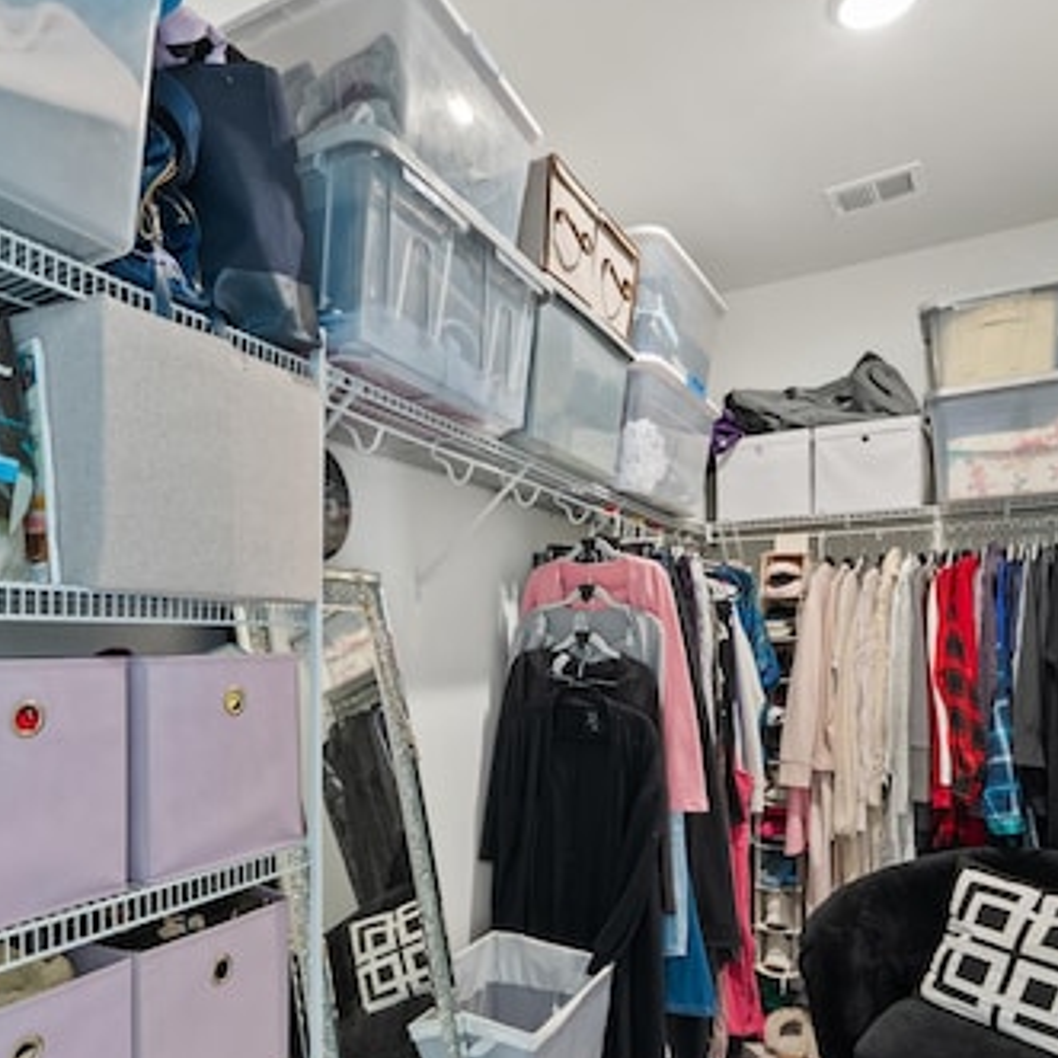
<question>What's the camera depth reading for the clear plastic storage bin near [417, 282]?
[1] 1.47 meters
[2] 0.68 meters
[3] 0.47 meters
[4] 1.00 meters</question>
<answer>[1]</answer>
